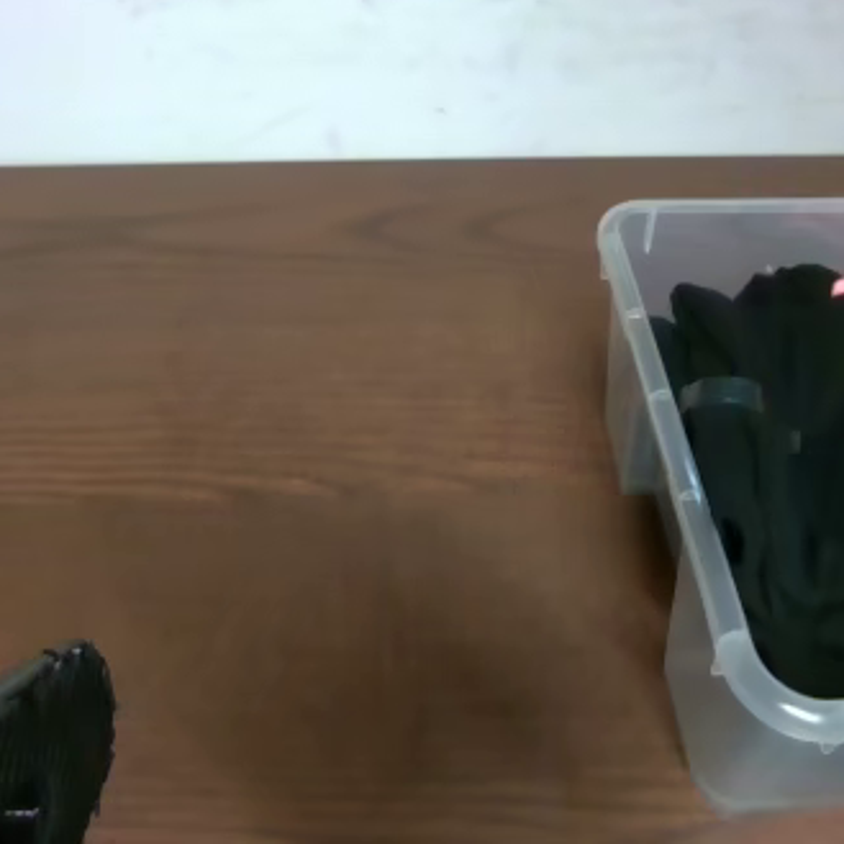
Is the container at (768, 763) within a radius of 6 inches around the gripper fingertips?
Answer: No.
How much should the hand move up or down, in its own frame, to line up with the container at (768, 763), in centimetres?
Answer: down 17.9
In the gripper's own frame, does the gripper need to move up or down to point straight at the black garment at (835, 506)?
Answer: down
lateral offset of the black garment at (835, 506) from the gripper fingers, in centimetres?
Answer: right 13.7
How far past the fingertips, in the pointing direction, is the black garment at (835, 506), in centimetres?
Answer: 20.4
